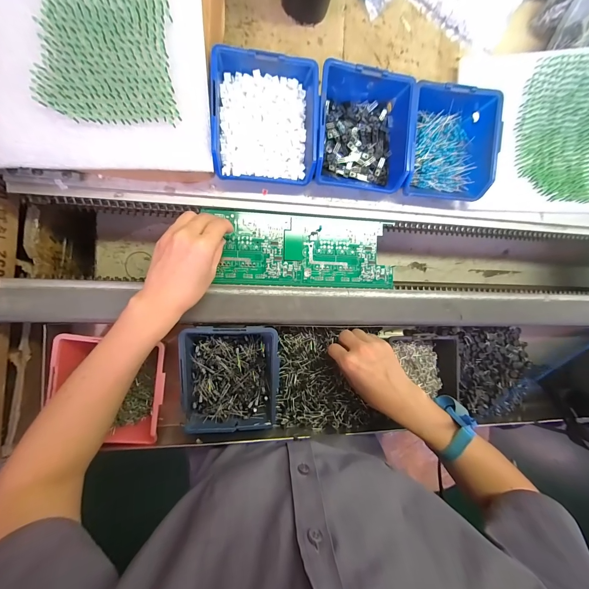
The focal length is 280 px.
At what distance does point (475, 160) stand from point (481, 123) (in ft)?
0.16

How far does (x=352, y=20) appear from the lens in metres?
0.38

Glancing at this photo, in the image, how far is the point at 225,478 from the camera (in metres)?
0.26

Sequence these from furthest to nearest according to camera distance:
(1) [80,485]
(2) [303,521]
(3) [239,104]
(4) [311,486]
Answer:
1. (3) [239,104]
2. (1) [80,485]
3. (4) [311,486]
4. (2) [303,521]

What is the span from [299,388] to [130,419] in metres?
0.23

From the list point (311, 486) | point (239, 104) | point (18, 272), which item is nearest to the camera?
point (311, 486)

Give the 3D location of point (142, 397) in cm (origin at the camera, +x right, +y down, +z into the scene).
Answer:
(-19.7, 13.4, 36.1)

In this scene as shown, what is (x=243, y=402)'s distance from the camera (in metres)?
0.38

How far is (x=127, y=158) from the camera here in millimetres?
295

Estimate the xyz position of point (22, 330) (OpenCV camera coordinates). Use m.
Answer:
(-0.352, 0.047, 0.360)

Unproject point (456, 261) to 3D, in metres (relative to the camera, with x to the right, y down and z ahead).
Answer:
(0.310, -0.064, 0.534)

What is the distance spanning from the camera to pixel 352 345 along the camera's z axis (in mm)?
355

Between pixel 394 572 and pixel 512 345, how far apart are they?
407 mm

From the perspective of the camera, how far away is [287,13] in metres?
0.36

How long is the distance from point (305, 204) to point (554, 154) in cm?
39.5

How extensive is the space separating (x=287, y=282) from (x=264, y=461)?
208mm

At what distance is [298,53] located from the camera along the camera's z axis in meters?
0.37

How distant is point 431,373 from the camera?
425 millimetres

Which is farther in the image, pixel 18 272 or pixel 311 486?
pixel 18 272

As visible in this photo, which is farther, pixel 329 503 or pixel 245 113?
pixel 245 113

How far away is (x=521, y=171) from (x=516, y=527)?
1.490ft

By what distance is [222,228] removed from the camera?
0.30 m

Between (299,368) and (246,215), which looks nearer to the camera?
(246,215)
